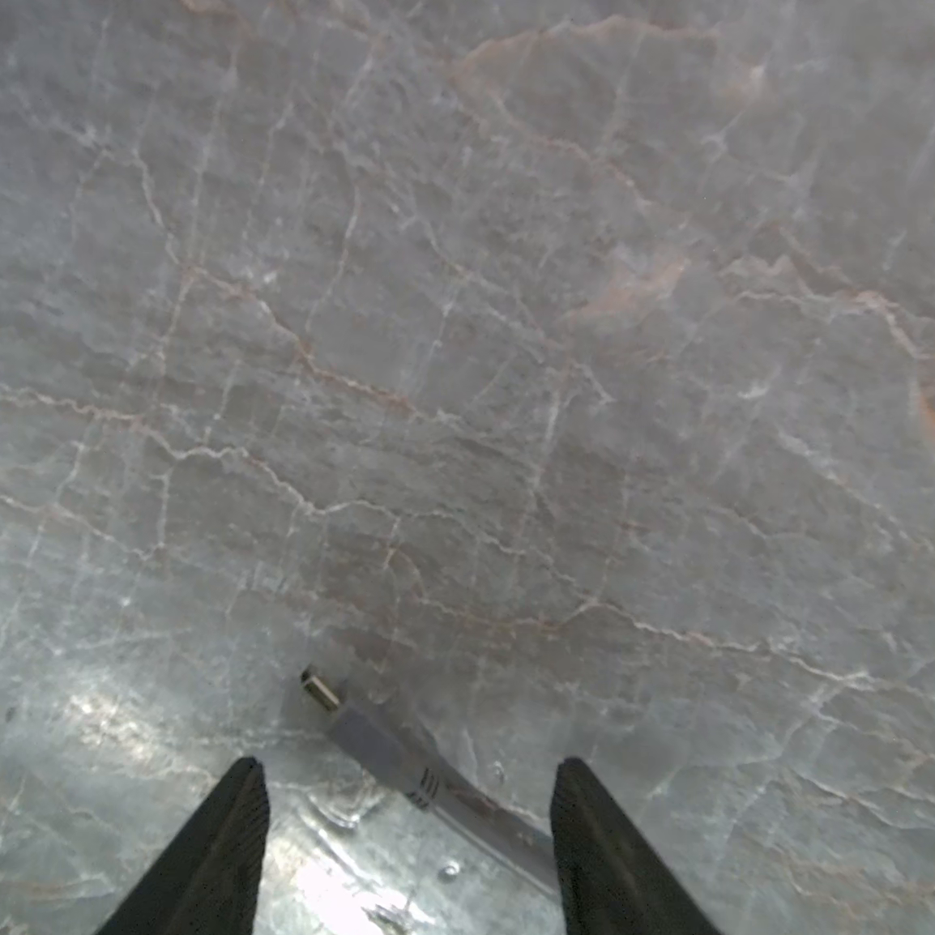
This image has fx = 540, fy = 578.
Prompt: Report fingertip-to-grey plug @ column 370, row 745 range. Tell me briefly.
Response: The grey plug @ column 370, row 745 is 1.3cm away.

